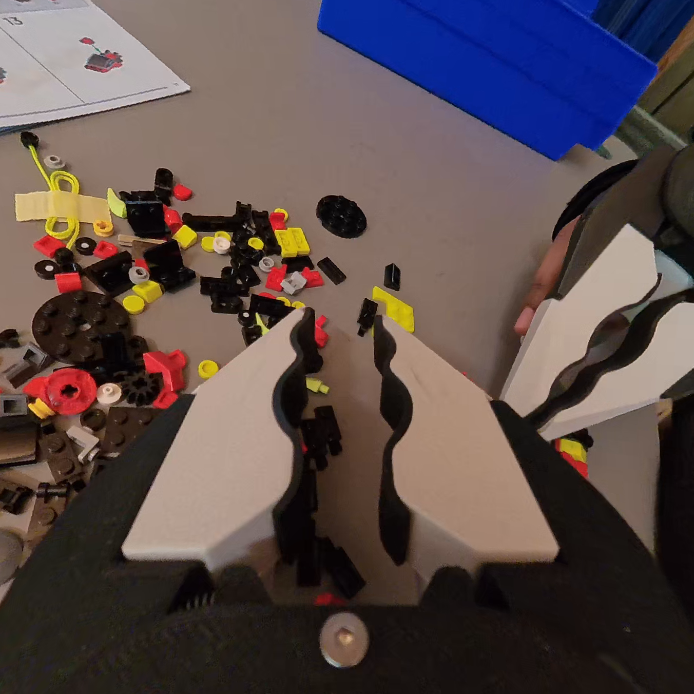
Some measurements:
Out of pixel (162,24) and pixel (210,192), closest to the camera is pixel (210,192).
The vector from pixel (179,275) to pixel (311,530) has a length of 12 cm.
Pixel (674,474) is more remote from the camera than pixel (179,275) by 6 cm.
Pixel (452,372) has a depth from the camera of 10 cm.
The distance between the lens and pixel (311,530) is 15 cm.
